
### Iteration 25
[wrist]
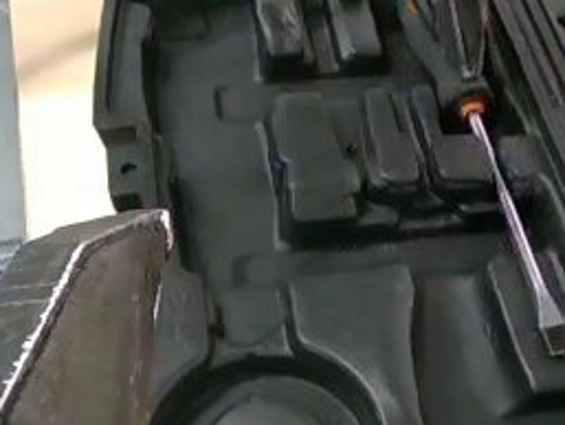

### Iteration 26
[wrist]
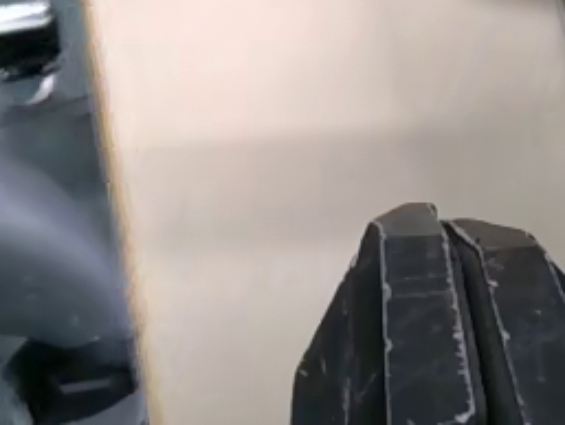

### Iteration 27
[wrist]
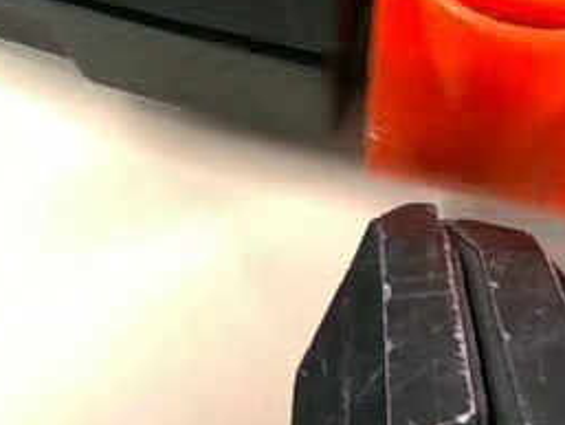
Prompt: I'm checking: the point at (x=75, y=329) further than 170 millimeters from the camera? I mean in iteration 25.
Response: no

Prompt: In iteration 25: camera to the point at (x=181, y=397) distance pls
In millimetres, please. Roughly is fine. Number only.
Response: 221

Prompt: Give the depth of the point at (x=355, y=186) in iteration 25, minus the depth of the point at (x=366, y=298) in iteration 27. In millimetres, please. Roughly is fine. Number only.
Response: 183

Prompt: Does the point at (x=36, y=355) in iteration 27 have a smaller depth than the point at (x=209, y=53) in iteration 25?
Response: yes

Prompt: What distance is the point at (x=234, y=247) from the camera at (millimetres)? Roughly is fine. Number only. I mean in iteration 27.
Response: 128

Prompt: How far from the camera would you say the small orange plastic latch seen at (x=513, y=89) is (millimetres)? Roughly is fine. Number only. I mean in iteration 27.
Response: 80

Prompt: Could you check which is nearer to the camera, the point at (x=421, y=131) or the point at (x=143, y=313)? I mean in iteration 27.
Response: point at (x=421, y=131)

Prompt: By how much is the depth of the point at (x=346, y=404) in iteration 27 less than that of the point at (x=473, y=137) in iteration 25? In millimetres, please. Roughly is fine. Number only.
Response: 204

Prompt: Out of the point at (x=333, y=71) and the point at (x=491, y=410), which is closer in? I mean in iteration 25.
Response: point at (x=491, y=410)

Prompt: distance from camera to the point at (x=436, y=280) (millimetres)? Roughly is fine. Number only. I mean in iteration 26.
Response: 78

